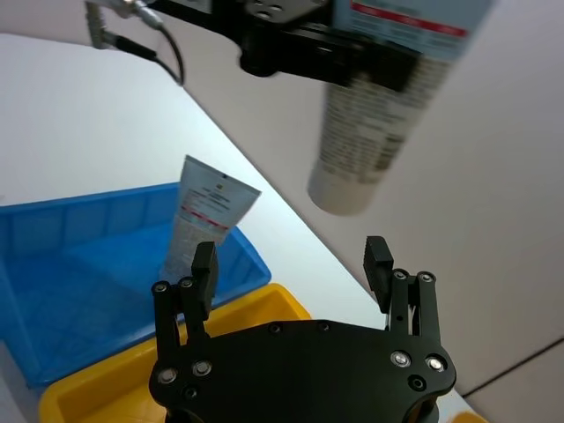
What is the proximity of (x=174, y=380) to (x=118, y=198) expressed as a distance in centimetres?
34.0

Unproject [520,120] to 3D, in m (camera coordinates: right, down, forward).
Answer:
(0.262, -0.100, 0.380)

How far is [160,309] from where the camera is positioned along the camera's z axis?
14.1 cm

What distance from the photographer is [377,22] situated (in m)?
0.140

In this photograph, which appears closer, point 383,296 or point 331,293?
point 383,296

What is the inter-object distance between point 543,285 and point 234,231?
0.354 m

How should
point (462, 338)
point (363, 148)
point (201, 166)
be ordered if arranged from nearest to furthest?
point (363, 148) → point (201, 166) → point (462, 338)

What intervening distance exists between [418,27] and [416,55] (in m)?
0.010

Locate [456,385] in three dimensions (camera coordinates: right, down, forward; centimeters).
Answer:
(23.6, 23.9, 46.9)

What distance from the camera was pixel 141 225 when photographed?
0.448m

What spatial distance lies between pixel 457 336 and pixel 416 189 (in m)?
0.203

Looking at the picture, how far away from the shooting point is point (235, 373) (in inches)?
4.17

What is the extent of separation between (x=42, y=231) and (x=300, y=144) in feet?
1.332

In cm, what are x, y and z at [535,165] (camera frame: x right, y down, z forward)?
(27.5, -5.0, 37.5)

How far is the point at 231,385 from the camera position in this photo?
102 millimetres

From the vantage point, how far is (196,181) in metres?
0.308

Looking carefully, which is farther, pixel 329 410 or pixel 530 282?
pixel 530 282

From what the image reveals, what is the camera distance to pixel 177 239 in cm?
34.7

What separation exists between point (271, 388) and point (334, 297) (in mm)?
411

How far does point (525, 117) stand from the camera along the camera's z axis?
1.232ft

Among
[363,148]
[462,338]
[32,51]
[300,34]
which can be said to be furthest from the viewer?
[32,51]

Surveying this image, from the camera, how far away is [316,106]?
572 millimetres
